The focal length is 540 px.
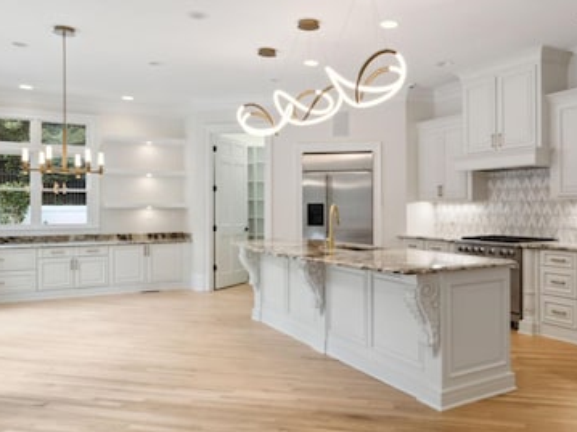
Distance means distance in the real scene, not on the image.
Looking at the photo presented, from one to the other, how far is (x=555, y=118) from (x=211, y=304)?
4616 millimetres

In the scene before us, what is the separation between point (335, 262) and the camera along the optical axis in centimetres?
364

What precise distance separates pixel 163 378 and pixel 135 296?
3.91m

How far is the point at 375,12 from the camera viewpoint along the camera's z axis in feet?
13.9

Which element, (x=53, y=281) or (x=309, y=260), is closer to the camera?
(x=309, y=260)

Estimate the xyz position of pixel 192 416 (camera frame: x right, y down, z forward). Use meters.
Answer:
(-0.56, 1.19, 3.30)

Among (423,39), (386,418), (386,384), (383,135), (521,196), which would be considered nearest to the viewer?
(386,418)

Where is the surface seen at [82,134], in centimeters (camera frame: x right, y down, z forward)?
(-296, -120, 830)

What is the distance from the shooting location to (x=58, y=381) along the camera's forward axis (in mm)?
4094

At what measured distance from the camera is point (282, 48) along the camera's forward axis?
5.42 meters

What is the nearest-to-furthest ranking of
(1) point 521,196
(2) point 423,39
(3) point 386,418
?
(3) point 386,418 → (2) point 423,39 → (1) point 521,196

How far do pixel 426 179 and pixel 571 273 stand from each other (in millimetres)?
2589

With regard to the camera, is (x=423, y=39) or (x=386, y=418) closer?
(x=386, y=418)

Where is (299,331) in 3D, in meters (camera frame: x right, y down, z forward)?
(0.12, 1.07, 5.02)

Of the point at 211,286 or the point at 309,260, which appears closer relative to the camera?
the point at 309,260

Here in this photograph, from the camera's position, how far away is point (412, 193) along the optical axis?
707 centimetres

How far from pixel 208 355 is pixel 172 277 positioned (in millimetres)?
3873

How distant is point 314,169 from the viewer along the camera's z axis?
755 cm

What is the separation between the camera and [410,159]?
23.1 ft

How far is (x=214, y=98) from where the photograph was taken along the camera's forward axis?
8005 mm

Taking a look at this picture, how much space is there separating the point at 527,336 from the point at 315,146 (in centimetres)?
388

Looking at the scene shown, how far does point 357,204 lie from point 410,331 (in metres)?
3.94

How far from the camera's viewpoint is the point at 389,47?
5.19 metres
